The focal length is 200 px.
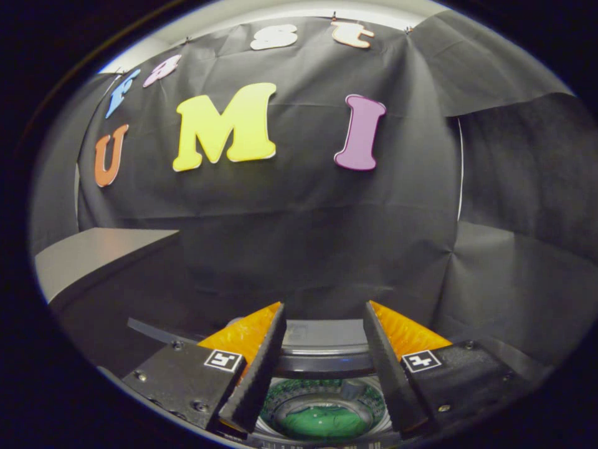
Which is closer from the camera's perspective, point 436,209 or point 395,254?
point 436,209

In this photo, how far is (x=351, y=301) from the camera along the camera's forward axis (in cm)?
72.9

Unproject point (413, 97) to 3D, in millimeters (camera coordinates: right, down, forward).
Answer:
(365, -508, 463)

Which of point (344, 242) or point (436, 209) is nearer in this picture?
point (436, 209)

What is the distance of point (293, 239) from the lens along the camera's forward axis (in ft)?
2.18

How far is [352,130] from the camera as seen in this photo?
1.806 ft

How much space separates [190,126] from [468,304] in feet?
3.69

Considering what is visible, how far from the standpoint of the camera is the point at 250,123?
53.1cm

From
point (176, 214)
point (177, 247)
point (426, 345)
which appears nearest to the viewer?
point (426, 345)

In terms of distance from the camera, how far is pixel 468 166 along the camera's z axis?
0.43 metres

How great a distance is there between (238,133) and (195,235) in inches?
16.47

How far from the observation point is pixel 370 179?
0.61m

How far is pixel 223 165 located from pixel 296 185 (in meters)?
0.25

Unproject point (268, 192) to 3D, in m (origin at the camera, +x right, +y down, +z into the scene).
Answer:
(-0.096, -0.114, 0.616)

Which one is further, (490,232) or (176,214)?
(176,214)

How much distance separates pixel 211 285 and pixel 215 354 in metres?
0.74

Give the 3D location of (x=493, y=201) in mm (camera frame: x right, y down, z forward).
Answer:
(532, -78, 354)

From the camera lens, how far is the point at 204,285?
71.2 cm

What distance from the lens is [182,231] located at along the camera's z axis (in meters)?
0.65

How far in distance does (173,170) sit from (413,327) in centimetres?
77.0

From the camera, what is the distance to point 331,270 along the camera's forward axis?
2.297 feet

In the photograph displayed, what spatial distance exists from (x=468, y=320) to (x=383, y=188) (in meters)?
0.60

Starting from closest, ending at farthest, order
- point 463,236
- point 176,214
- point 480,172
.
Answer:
point 480,172 → point 463,236 → point 176,214
